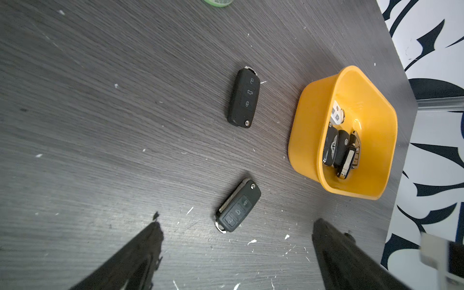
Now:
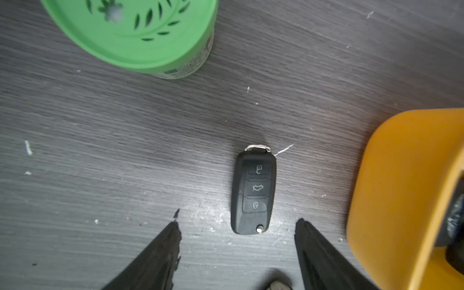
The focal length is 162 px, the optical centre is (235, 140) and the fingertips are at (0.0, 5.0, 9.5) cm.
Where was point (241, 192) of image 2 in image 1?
[240, 91]
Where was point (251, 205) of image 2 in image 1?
[245, 102]
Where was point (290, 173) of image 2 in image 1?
[262, 99]
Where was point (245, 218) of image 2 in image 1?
[240, 111]
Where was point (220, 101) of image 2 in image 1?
[232, 34]
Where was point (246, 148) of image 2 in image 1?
[244, 67]
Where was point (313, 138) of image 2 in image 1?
[276, 82]
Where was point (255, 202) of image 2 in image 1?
[247, 101]
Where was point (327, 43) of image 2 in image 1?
[287, 31]
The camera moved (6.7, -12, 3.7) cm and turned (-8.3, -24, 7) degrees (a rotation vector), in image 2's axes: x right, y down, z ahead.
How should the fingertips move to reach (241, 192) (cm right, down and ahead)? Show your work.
In image 1: (240, 91)
Lens distortion: small
Without the rotation = (240, 91) rotated by (8.3, 24, -7) degrees = (307, 52)
Disparity in y = 52 - 192 = -140 px
Pixels from centre = 52 - 140 = -88 px
Depth = (focal length * move down - pixels from centre * move ahead) / disparity = (162 * (-12) - (-88) * 3.7) / (-140) = (-1944 - (-325.6)) / (-140) = -1618.4 / (-140) = 11.6 cm
Right of the camera ≈ 0.4 cm
Down from the camera ≈ 3.5 cm
From the fingertips = (right, down, depth) - fingertips = (0.4, 3.5, 11.6) - (0.0, 5.0, 9.5) = (0.4, -1.5, 2.1) cm
Between the fingers? no
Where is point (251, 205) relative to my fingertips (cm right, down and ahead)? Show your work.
In image 1: (245, 102)
Lens distortion: small
Without the rotation = (245, 102) rotated by (8.3, 24, -7) degrees = (314, 64)
Disparity in y = 64 - 205 = -141 px
Pixels from centre = 64 - 140 = -76 px
Depth = (focal length * move down - pixels from centre * move ahead) / disparity = (162 * (-12) - (-76) * 3.7) / (-141) = (-1944 - (-281.2)) / (-141) = -1662.8 / (-141) = 11.8 cm
Right of the camera ≈ 1.2 cm
Down from the camera ≈ 4.4 cm
From the fingertips = (right, down, depth) - fingertips = (1.2, 4.4, 11.8) - (0.0, 5.0, 9.5) = (1.2, -0.6, 2.3) cm
Between the fingers? no
